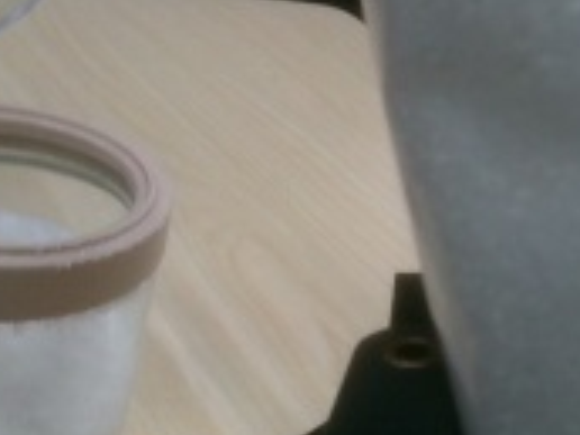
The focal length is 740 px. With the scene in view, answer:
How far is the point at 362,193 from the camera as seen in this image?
0.46 metres

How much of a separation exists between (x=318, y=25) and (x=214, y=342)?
48.0 centimetres

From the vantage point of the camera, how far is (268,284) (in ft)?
1.15

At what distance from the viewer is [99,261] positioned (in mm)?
181

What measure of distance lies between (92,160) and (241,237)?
6.39 inches

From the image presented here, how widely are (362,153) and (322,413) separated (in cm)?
24.6

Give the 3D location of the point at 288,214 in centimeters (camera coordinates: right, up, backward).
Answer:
(0.1, 0.2, -41.1)

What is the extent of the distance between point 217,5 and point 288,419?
1.597 feet

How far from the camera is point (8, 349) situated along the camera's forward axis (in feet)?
0.60

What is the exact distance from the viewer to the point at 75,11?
57.1 centimetres

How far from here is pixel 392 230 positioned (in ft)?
1.39

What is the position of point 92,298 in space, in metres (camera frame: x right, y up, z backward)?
(-0.044, -0.018, -0.185)

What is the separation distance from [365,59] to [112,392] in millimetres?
514

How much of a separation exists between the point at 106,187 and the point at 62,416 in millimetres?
61

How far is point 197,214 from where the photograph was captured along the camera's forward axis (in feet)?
1.27

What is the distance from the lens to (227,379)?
11.57 inches

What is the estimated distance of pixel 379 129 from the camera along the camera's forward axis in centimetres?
54.9

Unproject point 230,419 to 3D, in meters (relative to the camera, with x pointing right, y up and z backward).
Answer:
(-0.019, -0.072, -0.277)
